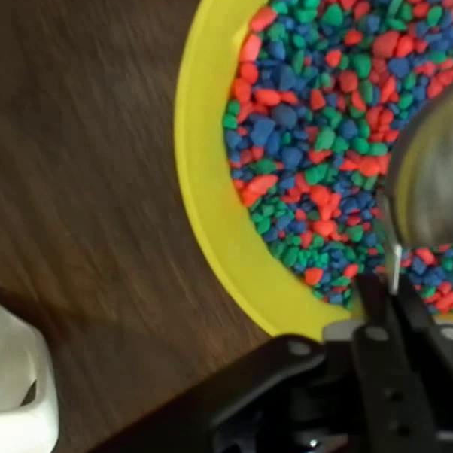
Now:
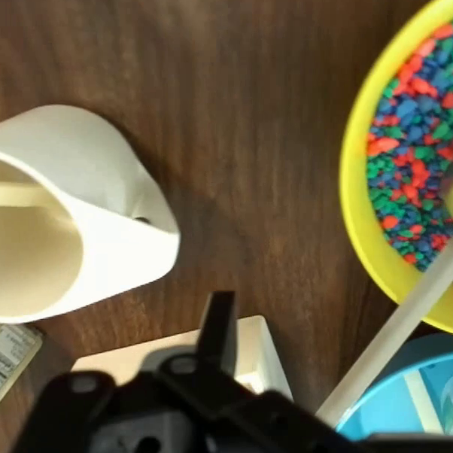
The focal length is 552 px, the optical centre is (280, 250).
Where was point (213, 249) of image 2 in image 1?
[146, 375]
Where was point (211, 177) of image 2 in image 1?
[104, 297]
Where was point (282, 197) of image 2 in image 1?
[195, 287]
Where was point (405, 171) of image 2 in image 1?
[307, 206]
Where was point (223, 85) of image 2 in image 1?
[66, 189]
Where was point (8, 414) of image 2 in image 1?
out of view
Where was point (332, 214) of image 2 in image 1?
hidden
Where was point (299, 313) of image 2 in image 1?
hidden
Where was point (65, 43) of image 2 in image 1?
out of view
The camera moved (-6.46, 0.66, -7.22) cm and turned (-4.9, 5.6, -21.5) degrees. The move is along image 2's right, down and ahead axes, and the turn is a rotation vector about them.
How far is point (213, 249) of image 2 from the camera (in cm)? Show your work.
In image 1: (146, 375)
Lens distortion: small
Without the rotation = (146, 375) rotated by (4.9, -5.6, 21.5) degrees = (61, 262)
Disparity in x = 61 - 213 = -152 px
Pixels from centre = 61 - 280 = -219 px
Depth = (focal length · move right - pixels from centre · move ahead) / disparity = (552 · (-6.46) - (-219) · (-7.22)) / (-152) = (-3565.92 - 1581.18) / (-152) = -5147.1 / (-152) = 33.9 cm
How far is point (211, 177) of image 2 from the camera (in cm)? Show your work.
In image 1: (104, 297)
Lens distortion: small
Without the rotation = (104, 297) rotated by (4.9, -5.6, 21.5) degrees = (47, 171)
Disparity in x = 47 - 211 = -164 px
Pixels from centre = 47 - 280 = -233 px
Depth = (focal length · move right - pixels from centre · move ahead) / disparity = (552 · (-6.46) - (-233) · (-7.22)) / (-164) = (-3565.92 - 1682.26) / (-164) = -5248.18 / (-164) = 32.0 cm
